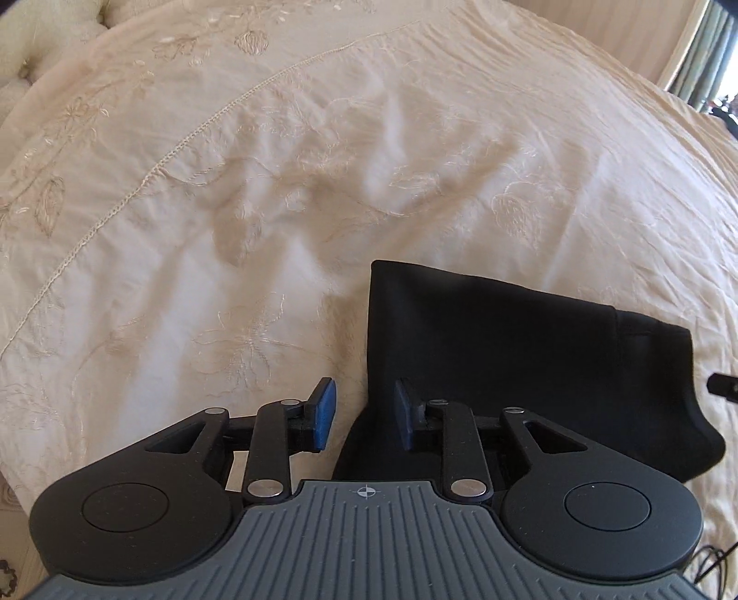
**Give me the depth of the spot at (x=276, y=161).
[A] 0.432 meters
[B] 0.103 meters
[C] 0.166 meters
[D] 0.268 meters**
[D] 0.268 meters

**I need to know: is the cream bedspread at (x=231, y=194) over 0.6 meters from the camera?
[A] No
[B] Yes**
[A] No

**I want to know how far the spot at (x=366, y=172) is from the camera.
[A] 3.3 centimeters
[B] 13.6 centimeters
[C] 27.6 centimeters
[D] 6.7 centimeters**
[C] 27.6 centimeters

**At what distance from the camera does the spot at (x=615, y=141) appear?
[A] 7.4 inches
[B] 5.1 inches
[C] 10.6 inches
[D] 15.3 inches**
[D] 15.3 inches

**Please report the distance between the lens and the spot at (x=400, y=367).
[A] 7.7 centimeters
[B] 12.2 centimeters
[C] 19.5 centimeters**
[C] 19.5 centimeters

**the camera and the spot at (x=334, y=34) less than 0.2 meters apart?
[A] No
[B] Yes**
[A] No

